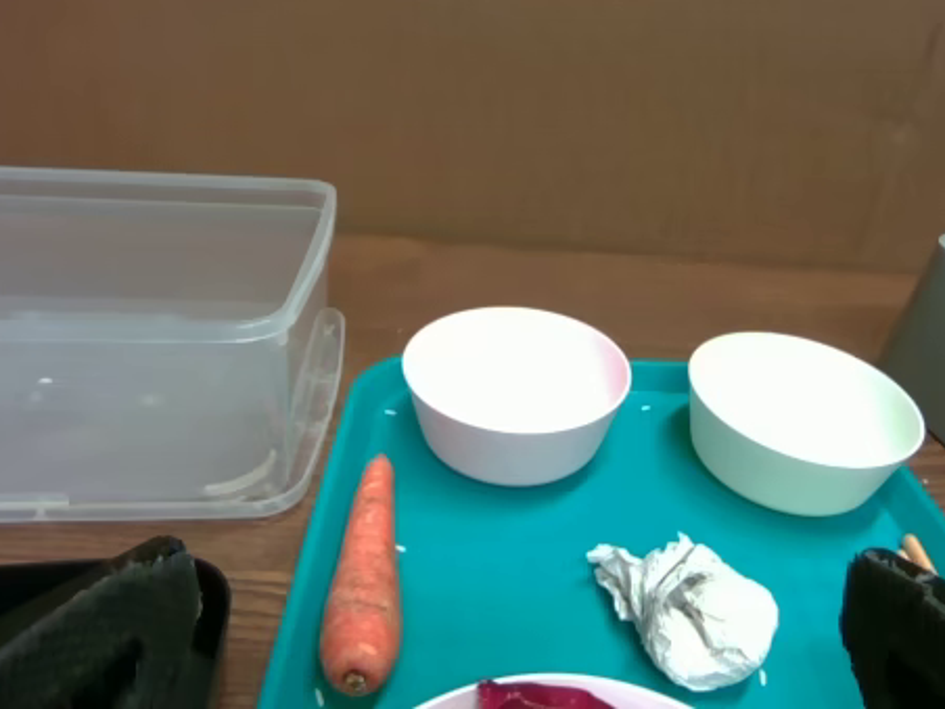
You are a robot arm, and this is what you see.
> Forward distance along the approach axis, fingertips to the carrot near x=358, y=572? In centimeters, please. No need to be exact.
12
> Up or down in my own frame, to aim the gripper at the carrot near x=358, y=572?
down
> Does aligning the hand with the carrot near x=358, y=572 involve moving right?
no
